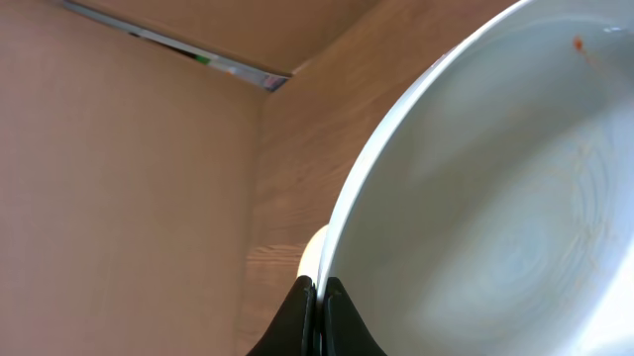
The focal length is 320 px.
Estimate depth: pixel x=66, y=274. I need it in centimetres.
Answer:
53.7
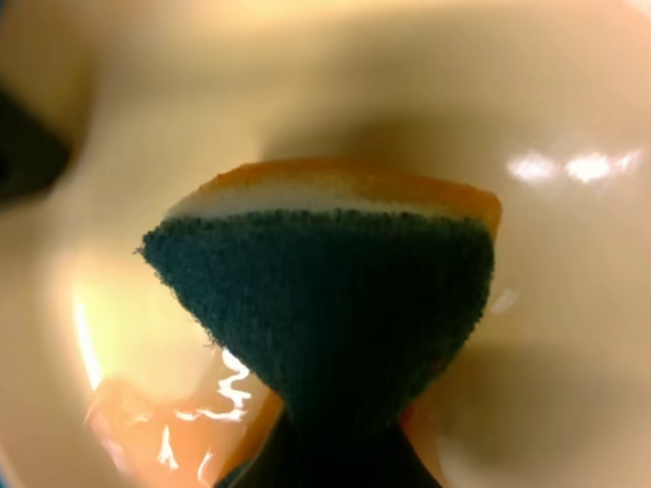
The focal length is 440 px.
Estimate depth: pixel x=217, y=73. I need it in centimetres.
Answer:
9.5
